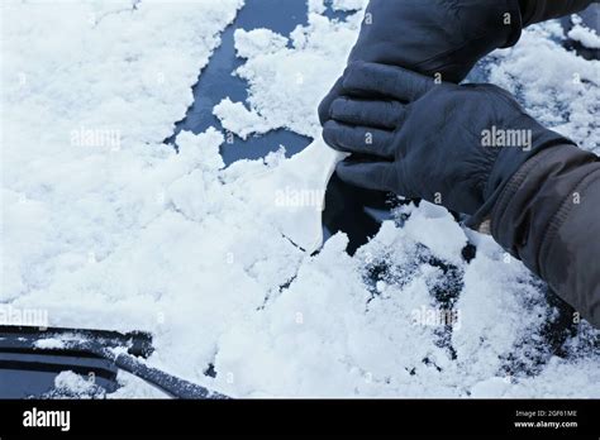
The black glove at [432, 138] and the spot at pixel [242, 216] sit about 0.169 meters from each other.
The range from the camera to the black glove at [432, 138] is 0.774 meters.
Comparing how far the spot at pixel [444, 364] and the spot at pixel [205, 120] are from the camera, the farther is the spot at pixel [205, 120].
From the viewpoint of this photo, the spot at pixel [242, 216] is 0.812 meters away.
In this image, the depth of the spot at pixel [265, 258] is roughly 0.796 meters.
The vector from the spot at pixel [444, 364] to the spot at pixel [265, 258] has a length of 0.168 meters.
